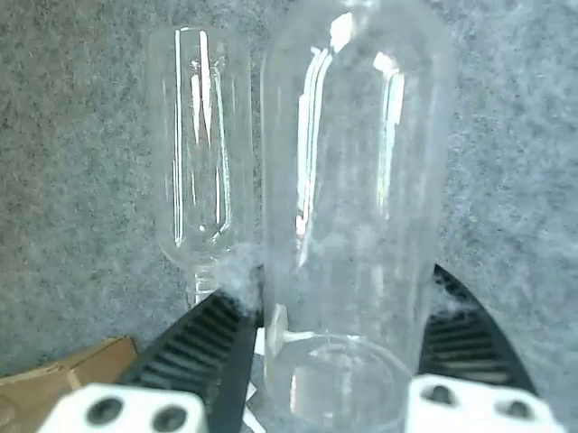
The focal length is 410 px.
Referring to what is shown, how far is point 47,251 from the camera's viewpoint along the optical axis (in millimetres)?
227

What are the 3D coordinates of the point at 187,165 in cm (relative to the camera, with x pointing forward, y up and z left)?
(19.6, 2.4, 4.9)

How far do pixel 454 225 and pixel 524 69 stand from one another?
6.4cm

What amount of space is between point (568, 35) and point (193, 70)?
0.151 metres

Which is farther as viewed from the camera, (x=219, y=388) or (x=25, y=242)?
(x=25, y=242)

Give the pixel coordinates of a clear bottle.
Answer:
[357,180]

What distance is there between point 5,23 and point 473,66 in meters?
0.234

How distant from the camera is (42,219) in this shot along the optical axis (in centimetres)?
22.5

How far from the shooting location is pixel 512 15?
0.150 m

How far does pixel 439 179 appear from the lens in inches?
6.45

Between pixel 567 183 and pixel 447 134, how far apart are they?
0.047 m

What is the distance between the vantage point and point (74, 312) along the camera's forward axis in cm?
22.7

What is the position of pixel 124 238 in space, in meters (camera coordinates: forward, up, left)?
(0.212, -0.012, 0.085)

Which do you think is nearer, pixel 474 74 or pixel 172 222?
pixel 474 74

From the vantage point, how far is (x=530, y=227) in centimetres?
15.8

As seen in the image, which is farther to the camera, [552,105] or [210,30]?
[210,30]

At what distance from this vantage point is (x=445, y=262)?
0.169 m

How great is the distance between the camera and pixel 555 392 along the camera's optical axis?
0.533ft
